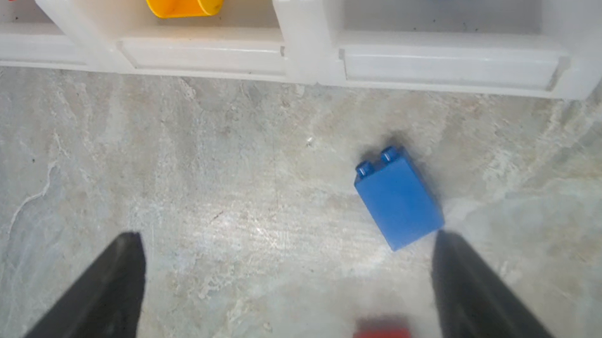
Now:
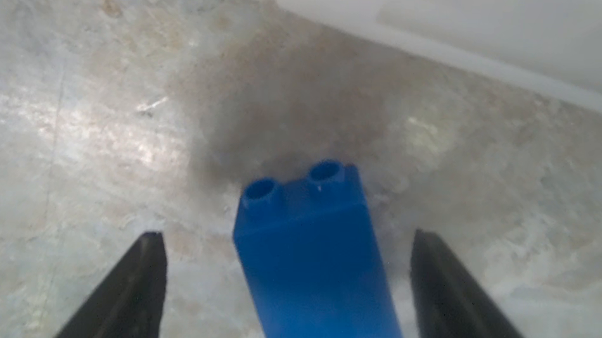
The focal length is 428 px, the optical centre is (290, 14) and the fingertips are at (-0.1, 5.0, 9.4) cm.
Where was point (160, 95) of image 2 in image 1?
[312, 135]
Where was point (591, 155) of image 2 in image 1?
[515, 114]
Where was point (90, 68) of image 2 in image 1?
[282, 131]
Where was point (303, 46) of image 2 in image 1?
[365, 98]
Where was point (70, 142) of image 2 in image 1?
[281, 165]
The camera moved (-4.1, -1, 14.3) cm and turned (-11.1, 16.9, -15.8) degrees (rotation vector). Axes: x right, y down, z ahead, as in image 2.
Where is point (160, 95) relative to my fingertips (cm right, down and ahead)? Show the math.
Match in image 1: (312, 135)
Lens distortion: small, but non-square pixels can throw off triangulation
Depth by eye ≈ 10.7 cm
Right of the camera = (x − centre x) × depth / focal length = (160 − 290) × 10.7 / 428 = -3.2 cm
Down from the camera = (y − centre y) × depth / focal length = (95 − 14) × 10.7 / 428 = 2.0 cm
Offset = (right, down, depth) − fingertips = (-3.2, 2.0, 10.7) − (-0.1, 5.0, 9.4) = (-3.1, -3.0, 1.3) cm
Between the fingers? no
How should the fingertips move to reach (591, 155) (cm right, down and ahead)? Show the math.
Match in image 1: (515, 114)
Lens distortion: small
Corrected for the turn = (515, 114) rotated by (11.1, -16.9, 15.8) degrees = (349, 59)
Disparity in x = 349 − 591 = -242 px
Pixels from centre = 349 − 290 = 59 px
Depth = (focal length × move right − pixels from centre × move ahead) / disparity = (428 × (-4.1) − 59 × 14.3) / (-242) = (-1754.8 − 843.7) / (-242) = -2598.5 / (-242) = 10.7 cm
Right of the camera ≈ 7.6 cm
Down from the camera ≈ 3.3 cm
Offset = (right, down, depth) − fingertips = (7.6, 3.3, 10.7) − (-0.1, 5.0, 9.4) = (7.7, -1.7, 1.3) cm
Between the fingers? no
